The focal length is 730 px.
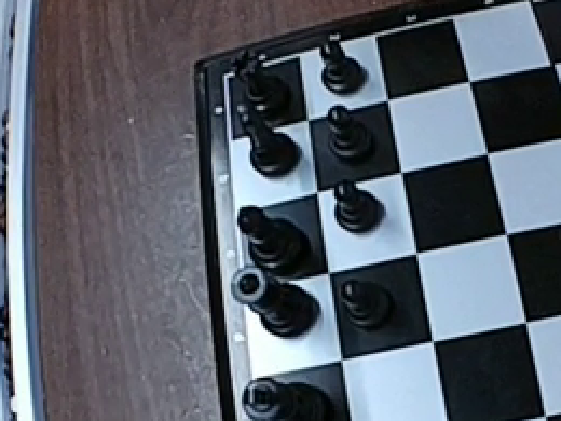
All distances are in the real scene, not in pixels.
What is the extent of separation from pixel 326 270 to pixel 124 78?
0.502ft

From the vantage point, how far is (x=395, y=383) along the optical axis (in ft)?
0.767

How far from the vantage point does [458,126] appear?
0.261m

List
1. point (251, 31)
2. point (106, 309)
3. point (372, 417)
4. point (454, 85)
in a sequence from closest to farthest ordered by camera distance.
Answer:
point (372, 417) < point (454, 85) < point (106, 309) < point (251, 31)

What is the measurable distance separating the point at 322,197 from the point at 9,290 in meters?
0.156

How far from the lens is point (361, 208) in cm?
25.2

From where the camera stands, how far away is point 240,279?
0.735 ft

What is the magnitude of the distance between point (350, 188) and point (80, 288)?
13.4 cm

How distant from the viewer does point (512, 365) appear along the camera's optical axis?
22.3cm

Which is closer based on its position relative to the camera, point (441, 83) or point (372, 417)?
point (372, 417)

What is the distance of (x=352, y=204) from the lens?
248mm

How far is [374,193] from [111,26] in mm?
180

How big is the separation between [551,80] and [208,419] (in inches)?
7.10

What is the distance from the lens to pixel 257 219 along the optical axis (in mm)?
240

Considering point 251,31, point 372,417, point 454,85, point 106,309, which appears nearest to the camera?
point 372,417

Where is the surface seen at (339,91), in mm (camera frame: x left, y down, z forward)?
(-22, -46, 280)

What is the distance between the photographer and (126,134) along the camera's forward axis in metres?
0.332

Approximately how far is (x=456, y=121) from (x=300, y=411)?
0.117m

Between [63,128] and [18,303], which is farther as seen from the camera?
[63,128]

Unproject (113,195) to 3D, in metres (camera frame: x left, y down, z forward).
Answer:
(0.074, -0.008, 0.321)

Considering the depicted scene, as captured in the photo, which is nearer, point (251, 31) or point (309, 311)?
point (309, 311)

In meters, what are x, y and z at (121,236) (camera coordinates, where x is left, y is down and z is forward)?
(0.068, 0.010, 0.312)

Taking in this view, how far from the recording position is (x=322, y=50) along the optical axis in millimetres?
265
